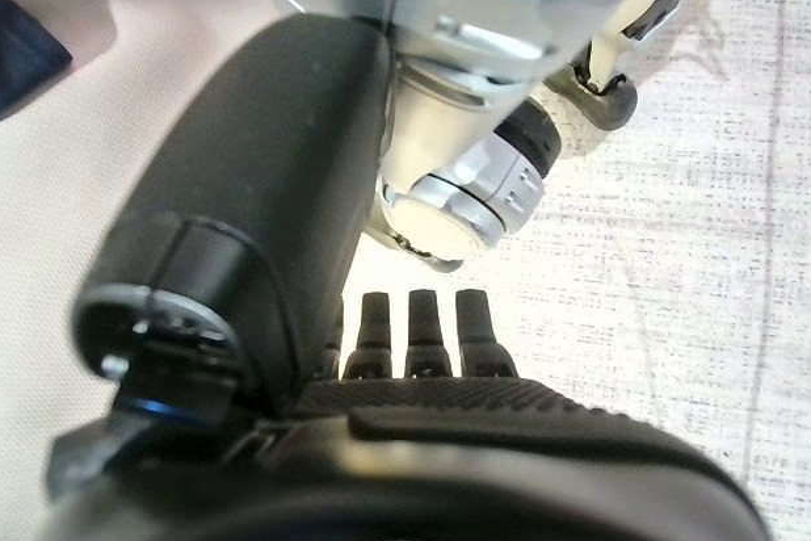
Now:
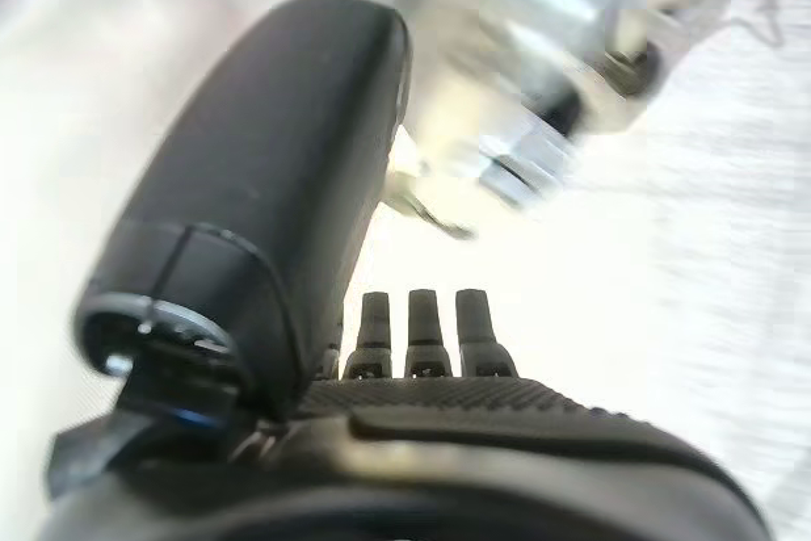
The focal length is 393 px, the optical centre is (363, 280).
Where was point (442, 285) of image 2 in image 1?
hidden
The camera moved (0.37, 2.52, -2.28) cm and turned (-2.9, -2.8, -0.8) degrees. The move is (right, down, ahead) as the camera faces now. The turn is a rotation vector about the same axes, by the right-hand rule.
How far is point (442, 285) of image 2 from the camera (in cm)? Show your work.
Match in image 1: hidden, so can't triangulate
Depth by eye ≈ 63.5 cm
